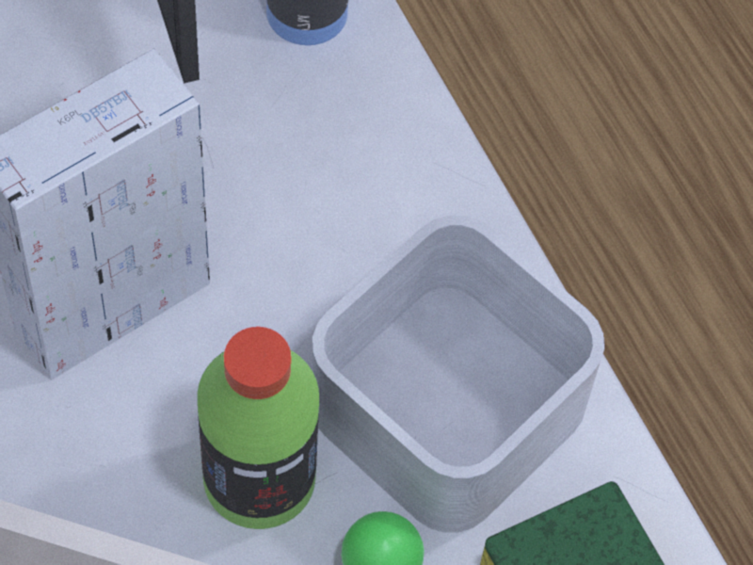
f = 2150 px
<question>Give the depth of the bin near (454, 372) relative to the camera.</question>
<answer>~110.7 centimetres</answer>
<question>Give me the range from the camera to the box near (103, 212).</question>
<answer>~99.5 centimetres</answer>
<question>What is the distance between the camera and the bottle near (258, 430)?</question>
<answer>~97.4 centimetres</answer>
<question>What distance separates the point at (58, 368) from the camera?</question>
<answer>~109.3 centimetres</answer>
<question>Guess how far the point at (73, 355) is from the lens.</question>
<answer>~109.2 centimetres</answer>
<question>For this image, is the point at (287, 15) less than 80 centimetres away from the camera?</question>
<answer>no</answer>
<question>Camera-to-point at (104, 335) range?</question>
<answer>~109.6 centimetres</answer>
